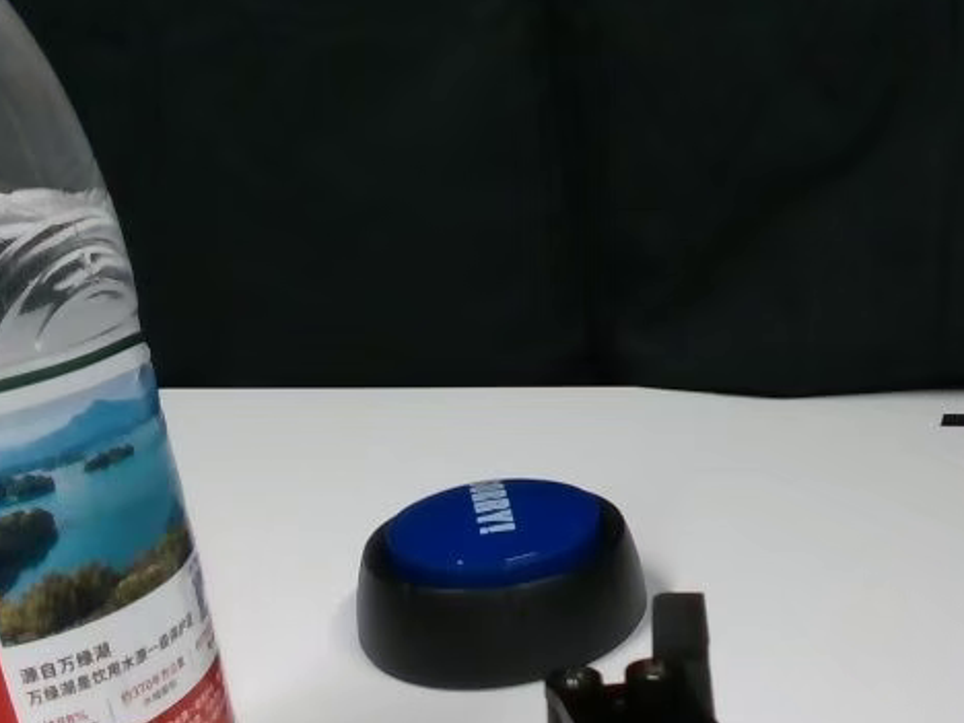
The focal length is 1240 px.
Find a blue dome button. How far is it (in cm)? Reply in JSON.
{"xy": [493, 532], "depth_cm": 35.7}
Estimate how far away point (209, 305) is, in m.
0.628
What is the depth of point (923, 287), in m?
0.539
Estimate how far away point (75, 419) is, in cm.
22.1
